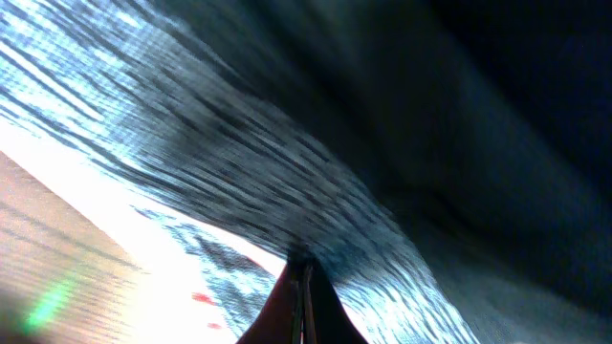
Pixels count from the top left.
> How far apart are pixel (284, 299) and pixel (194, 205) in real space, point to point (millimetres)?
79
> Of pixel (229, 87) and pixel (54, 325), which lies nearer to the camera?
pixel (229, 87)
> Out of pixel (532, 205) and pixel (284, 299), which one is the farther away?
pixel (532, 205)
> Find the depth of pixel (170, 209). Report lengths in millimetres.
139
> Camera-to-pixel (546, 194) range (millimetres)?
122
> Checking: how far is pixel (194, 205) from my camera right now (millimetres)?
137
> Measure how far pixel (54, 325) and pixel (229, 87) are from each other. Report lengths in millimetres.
198
